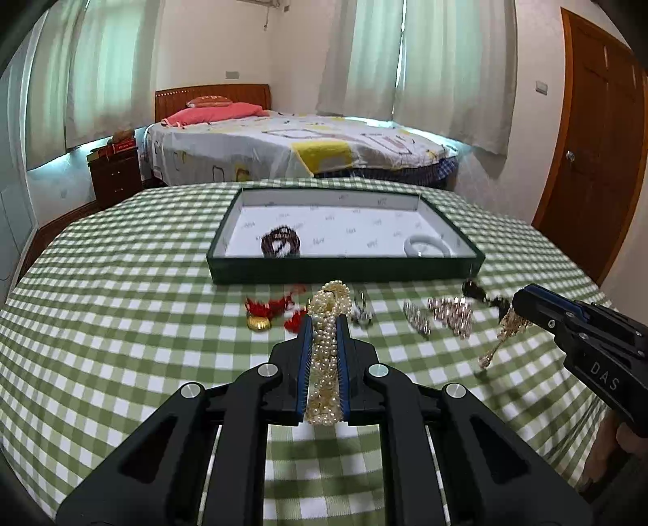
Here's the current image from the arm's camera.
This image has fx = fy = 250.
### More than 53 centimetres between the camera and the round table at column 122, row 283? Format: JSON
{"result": false}

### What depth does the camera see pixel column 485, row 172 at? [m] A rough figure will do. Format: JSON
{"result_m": 1.42}

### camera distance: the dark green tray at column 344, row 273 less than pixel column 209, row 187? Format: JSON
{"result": true}

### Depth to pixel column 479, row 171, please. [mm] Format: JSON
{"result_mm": 1449}

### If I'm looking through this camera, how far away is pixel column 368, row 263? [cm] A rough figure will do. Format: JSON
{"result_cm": 25}

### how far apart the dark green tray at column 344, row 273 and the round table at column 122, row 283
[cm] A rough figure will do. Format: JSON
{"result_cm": 27}

